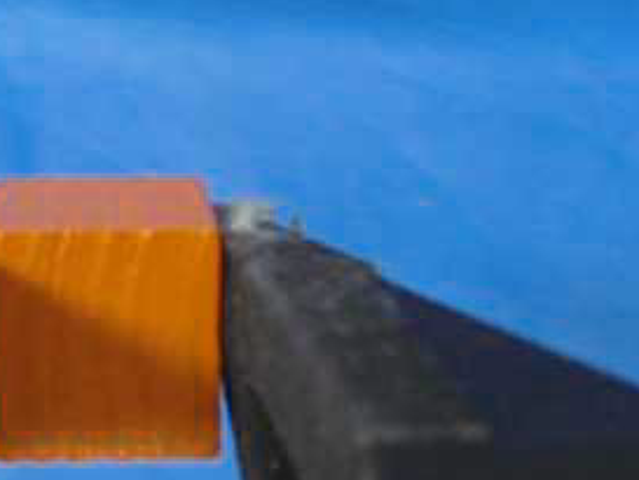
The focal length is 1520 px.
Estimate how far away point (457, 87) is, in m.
0.348
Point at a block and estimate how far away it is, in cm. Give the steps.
Pixel: (97, 314)
Endpoints: (97, 179), (97, 460)
Size in pixels = 460 - 179 = 281 px
Physical size: about 2.9 cm
Distance = focal length * physical size / size in pixels = 1520 * 2.9 / 281 = 15.7 cm
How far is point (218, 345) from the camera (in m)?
0.150
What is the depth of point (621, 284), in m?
0.356
